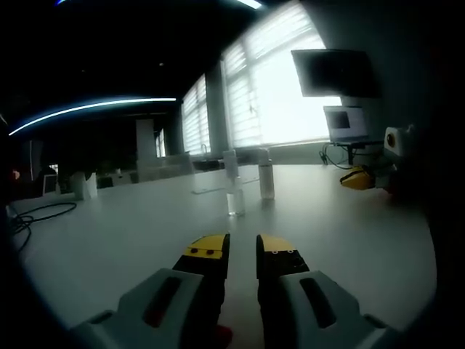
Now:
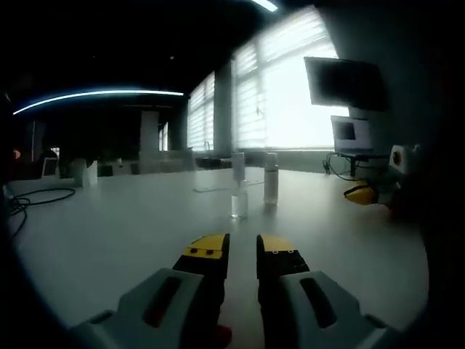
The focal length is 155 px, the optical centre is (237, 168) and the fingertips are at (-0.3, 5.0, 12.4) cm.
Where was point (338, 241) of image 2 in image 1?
[339, 232]
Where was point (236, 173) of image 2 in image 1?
[229, 171]
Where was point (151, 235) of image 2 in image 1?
[152, 238]
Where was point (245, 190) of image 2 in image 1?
[240, 187]
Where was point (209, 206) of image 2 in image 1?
[208, 206]
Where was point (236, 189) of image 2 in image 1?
[231, 187]
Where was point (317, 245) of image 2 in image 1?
[317, 240]
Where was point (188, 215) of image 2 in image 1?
[187, 217]
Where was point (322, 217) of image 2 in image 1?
[321, 211]
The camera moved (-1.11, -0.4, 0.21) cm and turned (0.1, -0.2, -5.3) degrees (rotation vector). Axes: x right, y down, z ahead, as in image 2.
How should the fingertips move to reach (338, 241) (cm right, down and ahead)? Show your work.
Match in image 1: (339, 232)
Lens distortion: too large to triangulate
Estimated depth ≈ 16.3 cm
Right of the camera ≈ 14.2 cm
Down from the camera ≈ 10.1 cm
Offset = (right, down, depth) − fingertips = (14.2, 10.1, 16.3) − (-0.3, 5.0, 12.4) = (14.5, 5.1, 3.9) cm
Between the fingers? no
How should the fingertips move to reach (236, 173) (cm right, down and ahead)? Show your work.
Match in image 1: (229, 171)
Lens distortion: small
With the camera's turn undone = (229, 171) rotated by (-0.1, 0.2, 5.3) degrees = (229, 171)
Parallax in x = 229 − 236 = -7 px, too small to triangulate
Estimated depth ≈ 26.9 cm
Right of the camera = (x − centre x) × depth ÷ focal length = (236 − 237) × 26.9 ÷ 155 = -0.2 cm
Down from the camera = (y − centre y) × depth ÷ focal length = (173 − 168) × 26.9 ÷ 155 = 0.9 cm
Offset = (right, down, depth) − fingertips = (-0.2, 0.9, 26.9) − (-0.3, 5.0, 12.4) = (0.1, -4.1, 14.5) cm
Between the fingers? no
